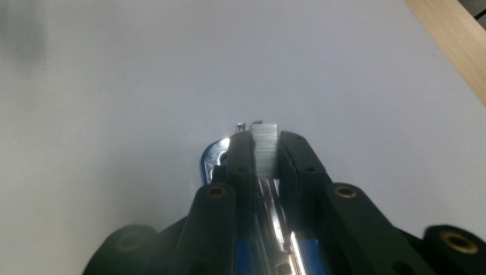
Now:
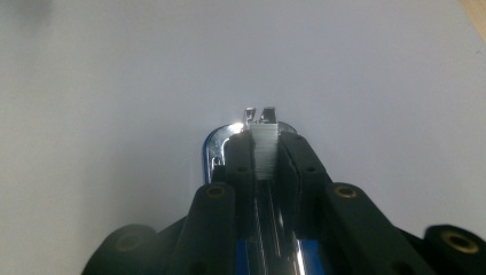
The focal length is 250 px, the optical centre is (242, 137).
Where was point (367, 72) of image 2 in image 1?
[341, 80]
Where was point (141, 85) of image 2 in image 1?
[137, 110]
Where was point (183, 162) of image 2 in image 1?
[183, 176]
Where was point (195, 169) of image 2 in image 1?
[194, 182]
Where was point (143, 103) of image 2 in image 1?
[141, 126]
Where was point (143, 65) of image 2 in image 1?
[138, 92]
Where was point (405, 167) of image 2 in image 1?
[382, 162]
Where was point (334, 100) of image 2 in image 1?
[314, 108]
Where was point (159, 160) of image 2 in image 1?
[161, 177]
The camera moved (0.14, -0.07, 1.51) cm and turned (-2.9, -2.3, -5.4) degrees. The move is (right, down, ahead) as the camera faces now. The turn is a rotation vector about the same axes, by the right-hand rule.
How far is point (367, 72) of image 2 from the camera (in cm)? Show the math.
Match in image 1: (341, 80)
Lens distortion: small
Corrected for the turn = (341, 80) rotated by (2.9, 2.3, 5.4) degrees = (360, 76)
Shift in x = 360 − 367 = -7 px, too small to triangulate
Depth by eye ≈ 18.0 cm
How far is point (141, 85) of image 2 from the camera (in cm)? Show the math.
Match in image 1: (137, 110)
Lens distortion: small
Corrected for the turn = (137, 110) rotated by (2.9, 2.3, 5.4) degrees = (151, 88)
Shift in x = 151 − 141 = 10 px
Pixels from centre = 151 − 242 = -91 px
Depth = (focal length × move right − pixels from centre × move ahead) / shift = (250 × 0.14 − (-91) × 1.51) / 10 = (35 − (-137.41)) / 10 = 172.41 / 10 = 17.2 cm
